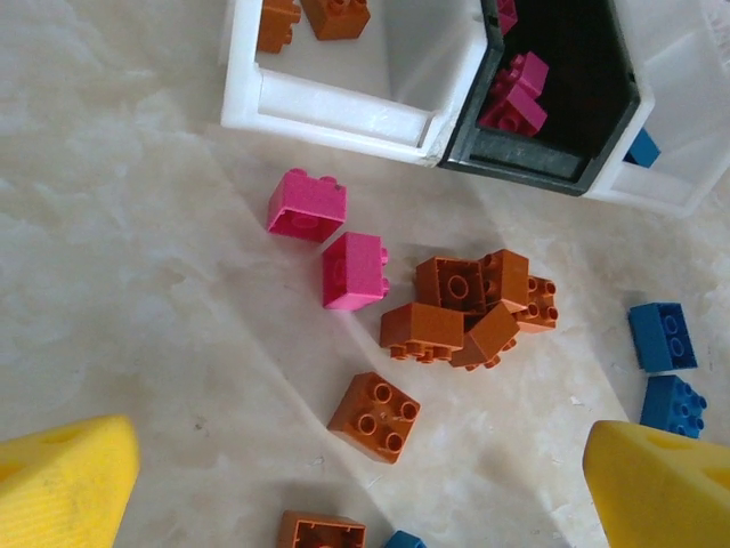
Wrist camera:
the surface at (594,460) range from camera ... 9 centimeters
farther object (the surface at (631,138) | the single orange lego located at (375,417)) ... the surface at (631,138)
